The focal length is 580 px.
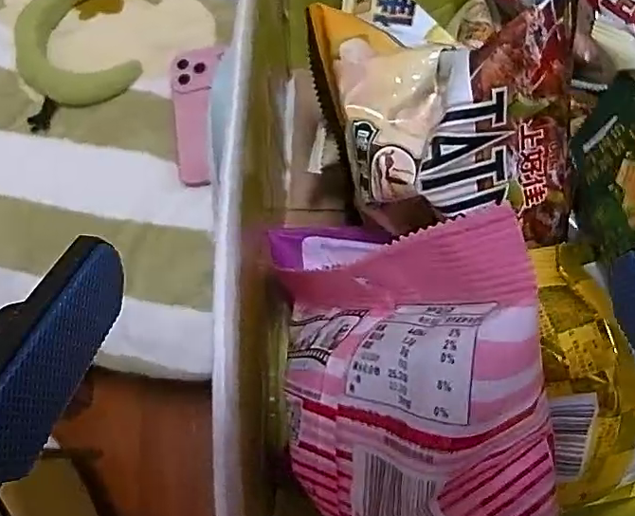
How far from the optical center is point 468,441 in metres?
0.126

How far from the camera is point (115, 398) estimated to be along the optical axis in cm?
80.4

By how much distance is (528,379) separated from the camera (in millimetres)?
125

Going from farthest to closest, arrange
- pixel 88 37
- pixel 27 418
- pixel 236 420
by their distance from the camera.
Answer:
1. pixel 88 37
2. pixel 236 420
3. pixel 27 418

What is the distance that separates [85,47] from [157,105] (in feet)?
0.399

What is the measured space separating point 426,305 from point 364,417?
0.110ft

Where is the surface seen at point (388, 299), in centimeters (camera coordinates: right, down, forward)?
(1.9, 1.1, 15.9)

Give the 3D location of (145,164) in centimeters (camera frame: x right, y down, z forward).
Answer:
(-17.1, -8.6, 55.9)

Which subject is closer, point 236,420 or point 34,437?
point 34,437

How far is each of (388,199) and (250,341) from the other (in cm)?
7.0

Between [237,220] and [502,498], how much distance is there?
12.0cm

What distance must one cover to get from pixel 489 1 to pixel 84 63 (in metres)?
0.464

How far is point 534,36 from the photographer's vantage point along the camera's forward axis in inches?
7.26

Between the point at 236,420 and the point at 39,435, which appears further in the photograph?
the point at 236,420

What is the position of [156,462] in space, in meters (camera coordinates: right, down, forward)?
(-0.227, 0.304, 0.783)

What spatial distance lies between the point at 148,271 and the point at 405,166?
0.395 metres

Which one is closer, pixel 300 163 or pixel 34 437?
pixel 34 437

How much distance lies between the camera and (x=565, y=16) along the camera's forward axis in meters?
0.183

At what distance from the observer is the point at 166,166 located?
559mm

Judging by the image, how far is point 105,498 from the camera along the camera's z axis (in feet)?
2.523

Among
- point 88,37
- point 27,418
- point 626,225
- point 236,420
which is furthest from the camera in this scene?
point 88,37

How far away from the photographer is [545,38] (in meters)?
0.183

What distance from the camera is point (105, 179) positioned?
0.556 m
